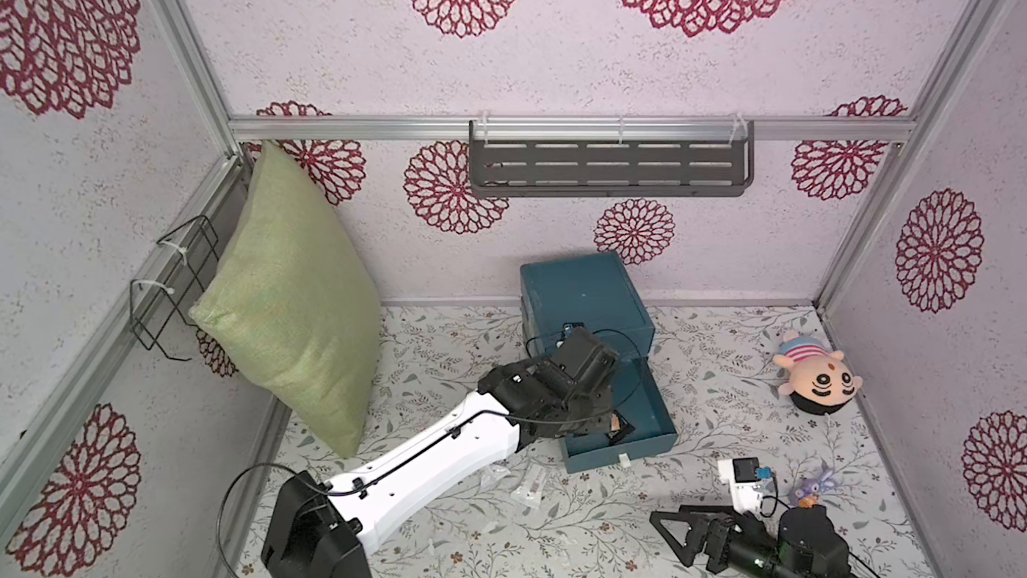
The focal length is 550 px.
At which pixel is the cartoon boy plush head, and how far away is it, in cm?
(821, 382), 99.7 cm
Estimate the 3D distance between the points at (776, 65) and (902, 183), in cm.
35.0
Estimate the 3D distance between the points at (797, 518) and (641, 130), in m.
0.67
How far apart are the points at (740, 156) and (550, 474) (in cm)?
64.5
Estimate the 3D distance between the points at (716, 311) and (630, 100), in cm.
51.5
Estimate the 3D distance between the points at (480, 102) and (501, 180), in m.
0.16
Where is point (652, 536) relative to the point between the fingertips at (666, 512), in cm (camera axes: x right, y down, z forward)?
0.9, 7.8, 13.4
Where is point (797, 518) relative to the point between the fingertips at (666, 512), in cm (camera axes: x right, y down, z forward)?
11.2, -3.7, -15.7
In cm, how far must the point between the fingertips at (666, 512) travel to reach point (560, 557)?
21.2
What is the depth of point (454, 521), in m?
0.92
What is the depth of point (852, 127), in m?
0.97
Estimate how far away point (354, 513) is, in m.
0.45
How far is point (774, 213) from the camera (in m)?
1.12
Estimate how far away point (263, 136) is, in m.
0.94
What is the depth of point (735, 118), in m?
0.94
